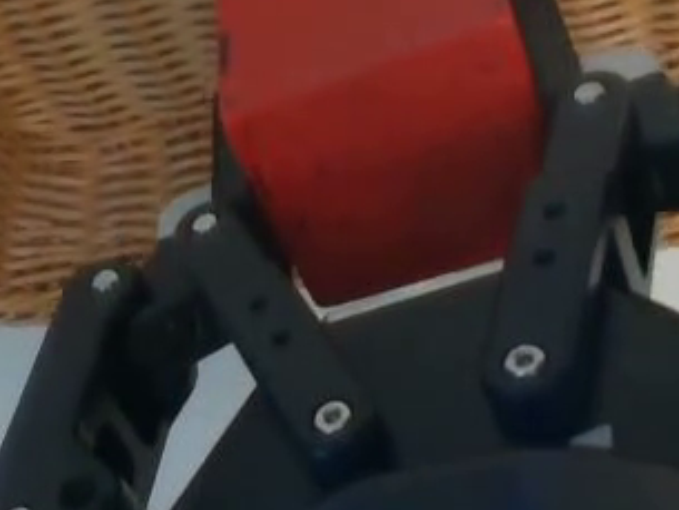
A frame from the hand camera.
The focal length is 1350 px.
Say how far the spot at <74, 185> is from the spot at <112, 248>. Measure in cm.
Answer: 2.6 cm
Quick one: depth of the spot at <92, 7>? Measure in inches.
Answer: 15.2 in
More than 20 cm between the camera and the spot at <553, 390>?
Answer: No
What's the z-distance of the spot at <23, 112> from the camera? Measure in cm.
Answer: 41.6 cm
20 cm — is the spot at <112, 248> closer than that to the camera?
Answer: No
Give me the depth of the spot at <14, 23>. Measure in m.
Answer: 0.391 m
